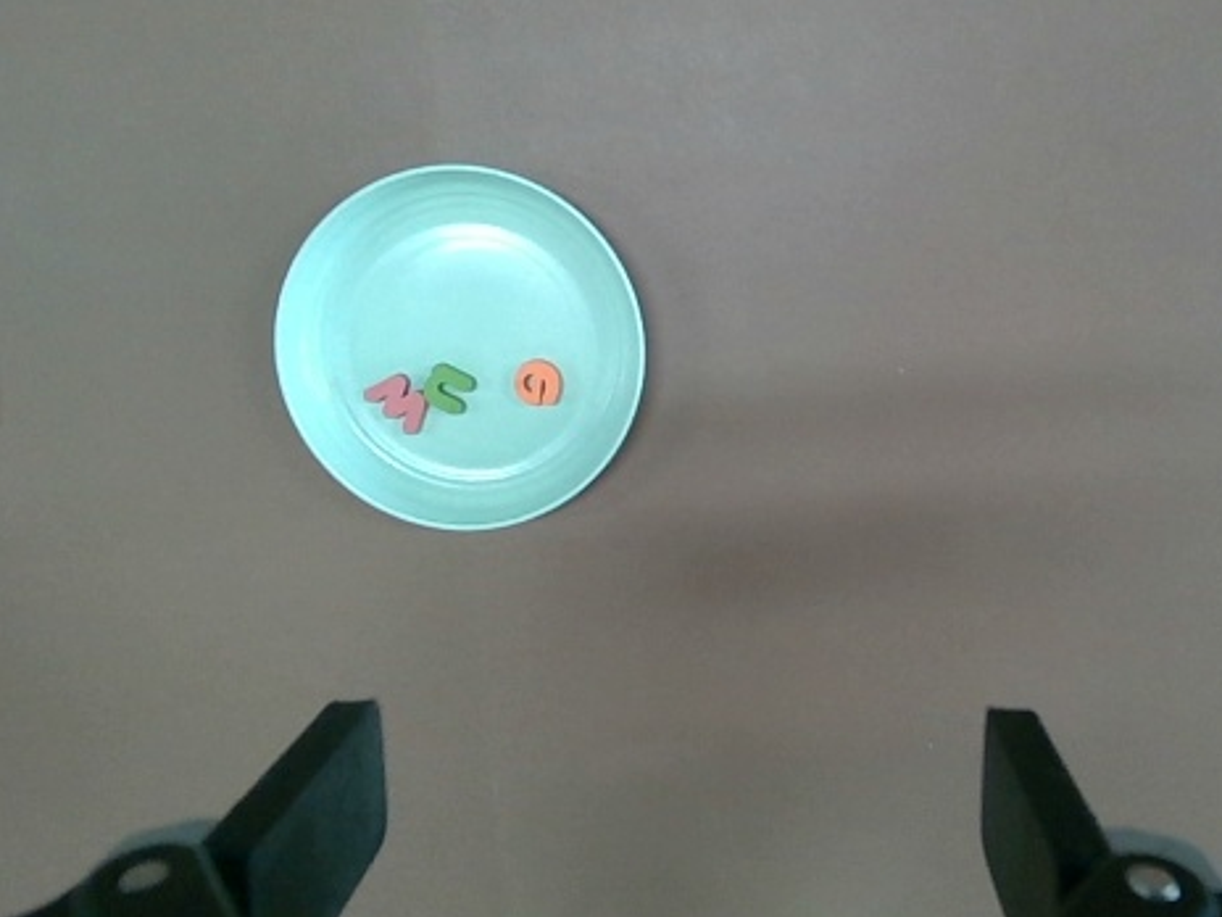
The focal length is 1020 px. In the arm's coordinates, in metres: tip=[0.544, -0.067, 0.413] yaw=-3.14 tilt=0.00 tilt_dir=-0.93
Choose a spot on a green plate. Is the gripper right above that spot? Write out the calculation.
Green plate: at (464, 259)
Going straight down, the gripper lands at: (734, 379)
Error right in the image ≈ -0.148 m
Error up in the image ≈ 0.069 m
Image right, in the arm's axes = (cos(yaw), sin(yaw)) = (cos(-3.14), sin(-3.14)) = (-1.000, -0.002)
Image up, in the arm's axes = (-sin(yaw), cos(yaw)) = (0.002, -1.000)
Move = error right * image right + error up * image up = -0.148 * (-1.000, -0.002) + 0.069 * (0.002, -1.000) = (0.148, -0.069) m
Goal = tip + move = (0.544, -0.067) + (0.148, -0.069) = (0.692, -0.136) m
Length of the move = sqrt(0.148^2 + (-0.069)^2) = 0.163 m
Lined up (within 0.02 m)? 0.163 >= 0.02, so no
